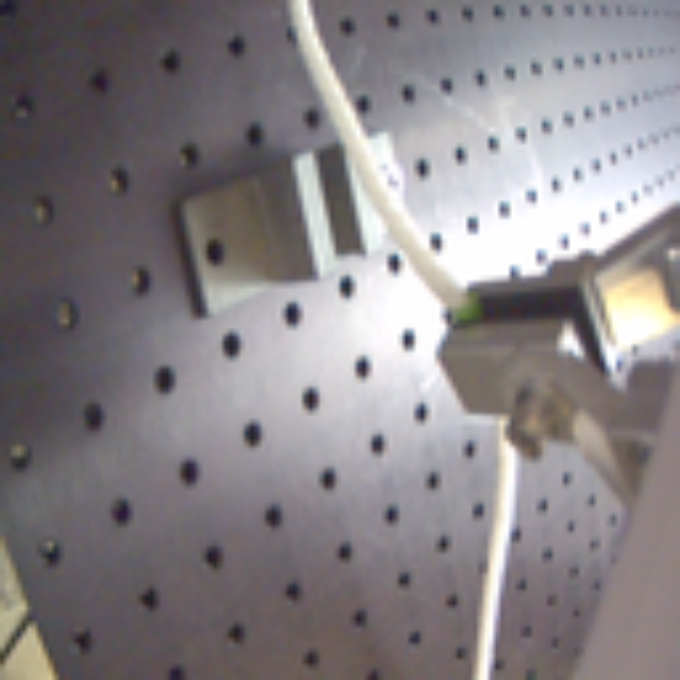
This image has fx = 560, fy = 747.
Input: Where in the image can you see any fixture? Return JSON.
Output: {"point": [268, 225]}
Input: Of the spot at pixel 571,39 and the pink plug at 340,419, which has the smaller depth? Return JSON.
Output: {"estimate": null}
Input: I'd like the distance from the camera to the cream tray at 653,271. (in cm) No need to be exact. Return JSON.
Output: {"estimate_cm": null}
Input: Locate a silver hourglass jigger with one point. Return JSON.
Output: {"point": null}
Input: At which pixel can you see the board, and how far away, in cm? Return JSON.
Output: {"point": [162, 401], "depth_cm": 18}
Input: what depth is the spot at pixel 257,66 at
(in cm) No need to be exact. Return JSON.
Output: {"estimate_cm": 19}
